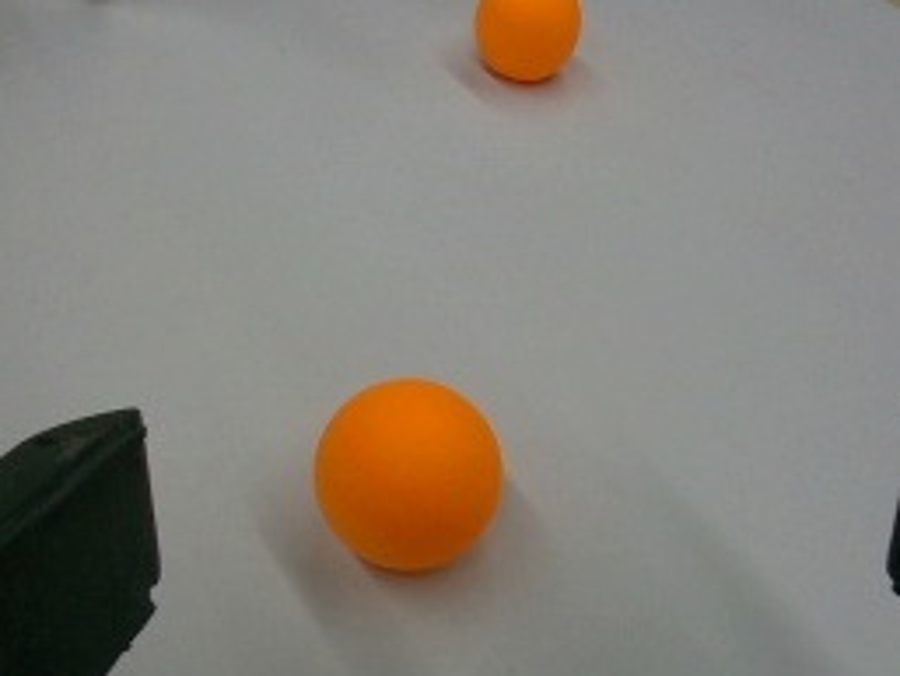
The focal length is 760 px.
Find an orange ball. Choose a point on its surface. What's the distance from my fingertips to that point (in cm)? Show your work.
Where the fingertips would meet: at (517, 435), depth: about 11.2 cm
Orange ball: at (411, 478), depth: about 14.6 cm
Ahead = object depth - fingertip depth = 14.6 - 11.2 = 3.4 cm
Right of the fingertips: about -1.8 cm
Down from the fingertips: about 1.0 cm
Straight-line distance = sqrt(ahead^2 + right^2 + down^2) = sqrt(3.4^2 + (-1.8)^2 + 1.0^2) = 4.0 cm
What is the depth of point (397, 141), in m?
0.26
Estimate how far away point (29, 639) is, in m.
0.06
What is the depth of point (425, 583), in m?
0.17
